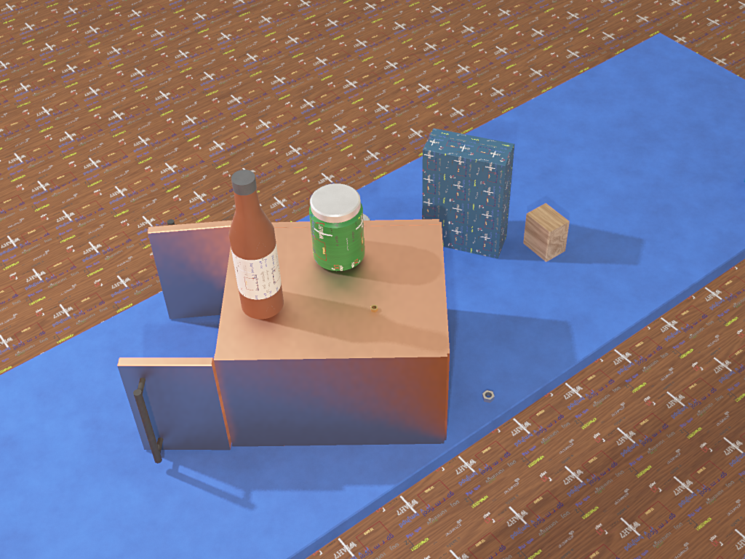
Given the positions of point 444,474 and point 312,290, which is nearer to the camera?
point 312,290

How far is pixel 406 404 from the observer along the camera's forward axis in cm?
145.4

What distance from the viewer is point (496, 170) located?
165.1 cm

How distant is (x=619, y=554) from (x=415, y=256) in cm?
108.1

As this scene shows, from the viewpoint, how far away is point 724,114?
6.733 ft

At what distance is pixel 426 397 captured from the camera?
1443mm

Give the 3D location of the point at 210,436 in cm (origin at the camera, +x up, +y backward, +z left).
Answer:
(-22.7, -149.8, 23.4)

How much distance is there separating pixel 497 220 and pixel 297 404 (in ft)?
1.627

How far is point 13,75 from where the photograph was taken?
11.812 feet

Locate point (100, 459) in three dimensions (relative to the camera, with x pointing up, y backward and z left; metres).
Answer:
(-0.265, -1.519, 0.399)

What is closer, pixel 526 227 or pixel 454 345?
pixel 454 345

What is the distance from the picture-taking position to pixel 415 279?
1482 mm

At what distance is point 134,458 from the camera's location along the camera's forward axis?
59.83 inches

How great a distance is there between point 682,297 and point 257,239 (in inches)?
30.83

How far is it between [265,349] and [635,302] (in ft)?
2.158

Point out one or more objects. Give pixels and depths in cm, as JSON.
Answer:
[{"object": "jar", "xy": [337, 227], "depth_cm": 143.0}, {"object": "bottle", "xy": [254, 251], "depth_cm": 134.4}]

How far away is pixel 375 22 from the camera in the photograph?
3.771 metres

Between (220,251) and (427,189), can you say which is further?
(427,189)
